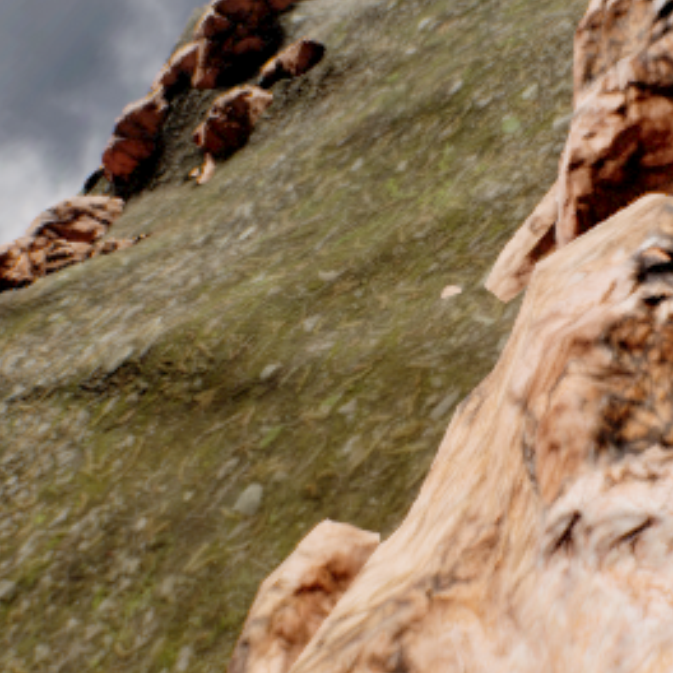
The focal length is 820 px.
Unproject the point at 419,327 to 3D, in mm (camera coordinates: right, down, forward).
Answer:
(3211, -365, 30114)

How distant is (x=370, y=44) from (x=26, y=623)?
4500 cm

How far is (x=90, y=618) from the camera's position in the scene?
3011cm

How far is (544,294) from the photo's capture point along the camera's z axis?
1807 centimetres

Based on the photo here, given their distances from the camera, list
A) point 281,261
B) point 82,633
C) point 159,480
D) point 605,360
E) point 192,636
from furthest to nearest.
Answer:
1. point 281,261
2. point 159,480
3. point 82,633
4. point 192,636
5. point 605,360

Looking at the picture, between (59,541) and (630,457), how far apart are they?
27388mm

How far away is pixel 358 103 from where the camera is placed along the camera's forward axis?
54575 millimetres

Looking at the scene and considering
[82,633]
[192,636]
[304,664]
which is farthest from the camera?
[82,633]

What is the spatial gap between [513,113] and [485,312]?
47.6 ft

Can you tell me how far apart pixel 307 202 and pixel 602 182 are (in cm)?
2729

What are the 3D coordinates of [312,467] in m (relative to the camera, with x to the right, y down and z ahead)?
(-0.63, 4.40, 28.17)

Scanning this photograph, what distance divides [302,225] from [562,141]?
16.7 meters

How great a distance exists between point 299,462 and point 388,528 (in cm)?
572

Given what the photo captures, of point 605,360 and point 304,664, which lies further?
point 304,664

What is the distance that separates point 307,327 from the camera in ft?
115

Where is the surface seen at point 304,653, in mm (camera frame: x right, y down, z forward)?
(-626, 7630, 20241)

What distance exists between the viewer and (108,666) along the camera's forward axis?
2786 centimetres

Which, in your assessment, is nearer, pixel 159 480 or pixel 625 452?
pixel 625 452

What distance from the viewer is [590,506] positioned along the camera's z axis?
1276 cm

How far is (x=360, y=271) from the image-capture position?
118 ft

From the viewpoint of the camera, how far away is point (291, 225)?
153 ft

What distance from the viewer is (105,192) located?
80770mm

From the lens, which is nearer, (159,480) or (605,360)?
(605,360)
